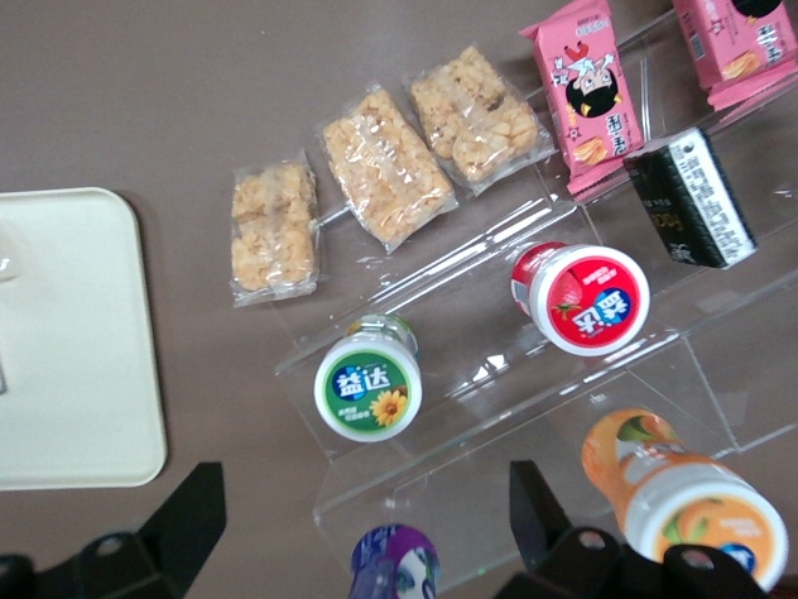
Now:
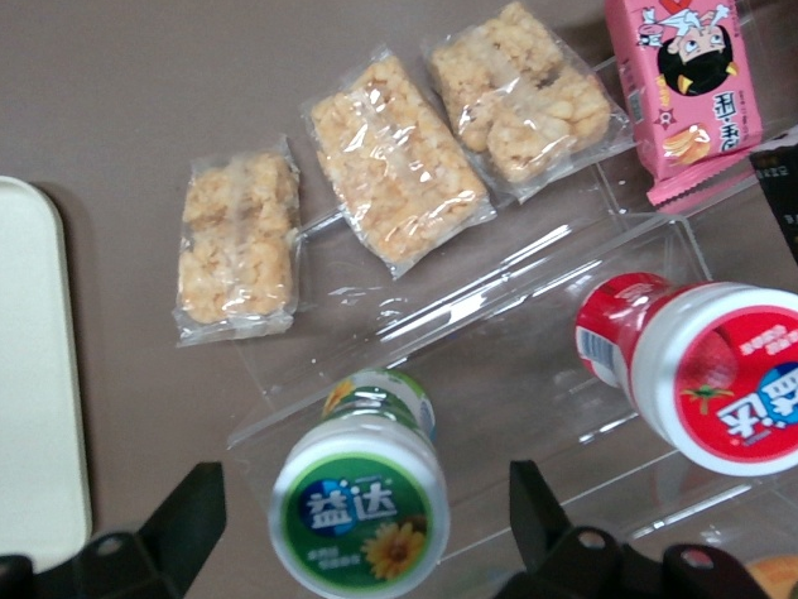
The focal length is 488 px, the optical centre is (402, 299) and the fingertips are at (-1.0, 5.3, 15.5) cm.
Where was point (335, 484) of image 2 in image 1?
[353, 369]
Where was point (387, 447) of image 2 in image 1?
[383, 347]
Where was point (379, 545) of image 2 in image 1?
[380, 404]
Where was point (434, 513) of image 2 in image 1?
[412, 384]
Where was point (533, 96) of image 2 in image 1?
[483, 119]
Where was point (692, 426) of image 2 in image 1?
[558, 327]
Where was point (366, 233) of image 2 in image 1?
[367, 221]
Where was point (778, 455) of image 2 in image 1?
[608, 342]
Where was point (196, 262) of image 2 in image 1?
[244, 246]
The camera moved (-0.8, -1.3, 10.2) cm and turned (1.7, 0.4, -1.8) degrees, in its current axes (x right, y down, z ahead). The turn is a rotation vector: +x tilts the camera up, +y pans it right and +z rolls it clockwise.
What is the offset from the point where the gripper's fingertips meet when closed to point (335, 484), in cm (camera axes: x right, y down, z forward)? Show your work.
Same point in image 1: (353, 369)
Lens distortion: small
Corrected for the turn = (353, 369) rotated by (-1.7, -0.4, 1.8) degrees = (347, 382)
Shift in y = 382 - 484 = -102 px
Pixels from centre = 382 - 299 = 83 px
Depth = (focal length × move down - pixels from centre × move ahead) / shift = (488 × (-1.3) - 83 × 10.2) / (-102) = (-634.4 - 846.6) / (-102) = -1481 / (-102) = 14.5 cm
Right of the camera = (x - centre x) × depth / focal length = (335 - 402) × 14.5 / 488 = -2.0 cm
Down from the camera = (y - centre y) × depth / focal length = (484 - 299) × 14.5 / 488 = 5.5 cm
Offset = (right, down, depth) - fingertips = (-2.0, 5.5, 14.5) - (-1.0, 5.3, 15.5) = (-1.0, 0.2, -1.0) cm
Is that point where the fingertips would close? yes
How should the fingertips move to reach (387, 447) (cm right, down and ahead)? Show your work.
Same point in image 1: (383, 347)
Lens distortion: small
Corrected for the turn = (383, 347) rotated by (-1.7, -0.4, 1.8) degrees = (378, 361)
Shift in y = 361 - 447 = -86 px
Pixels from centre = 361 - 299 = 62 px
Depth = (focal length × move down - pixels from centre × move ahead) / shift = (488 × (-1.3) - 62 × 10.2) / (-86) = (-634.4 - 632.4) / (-86) = -1266.8 / (-86) = 14.7 cm
Right of the camera = (x - centre x) × depth / focal length = (387 - 402) × 14.7 / 488 = -0.5 cm
Down from the camera = (y - centre y) × depth / focal length = (447 - 299) × 14.7 / 488 = 4.5 cm
Offset = (right, down, depth) - fingertips = (-0.5, 4.5, 14.7) - (-1.0, 5.3, 15.5) = (0.5, -0.8, -0.8) cm
Is that point where the fingertips would close? yes
